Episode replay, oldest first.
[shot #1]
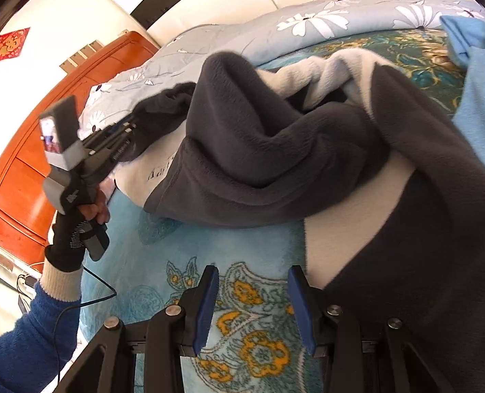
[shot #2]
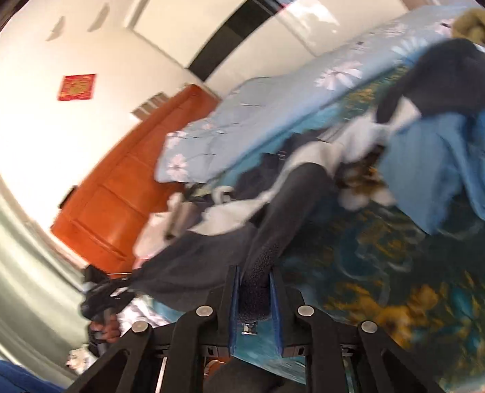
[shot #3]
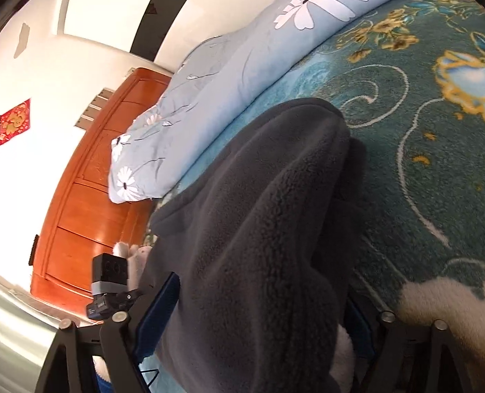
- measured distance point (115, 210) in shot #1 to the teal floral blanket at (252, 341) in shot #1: 457 mm
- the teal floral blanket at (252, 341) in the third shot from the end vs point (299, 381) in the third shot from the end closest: point (299, 381) in the third shot from the end
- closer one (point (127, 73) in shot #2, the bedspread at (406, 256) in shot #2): the bedspread at (406, 256) in shot #2
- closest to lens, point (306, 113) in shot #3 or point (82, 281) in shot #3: point (306, 113) in shot #3
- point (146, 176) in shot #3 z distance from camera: 782 mm
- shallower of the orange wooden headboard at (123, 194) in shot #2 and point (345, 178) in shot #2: point (345, 178) in shot #2
